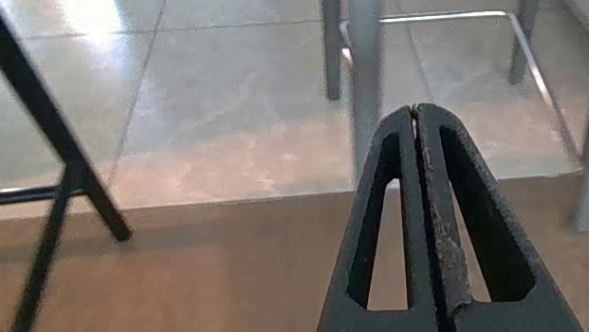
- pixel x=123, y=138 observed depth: 121 cm
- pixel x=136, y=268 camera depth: 98 cm
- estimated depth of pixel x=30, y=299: 71 cm
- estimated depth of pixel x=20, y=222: 107 cm
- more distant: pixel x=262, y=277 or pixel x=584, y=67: pixel x=584, y=67
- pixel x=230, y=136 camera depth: 120 cm
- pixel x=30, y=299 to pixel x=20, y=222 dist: 40 cm
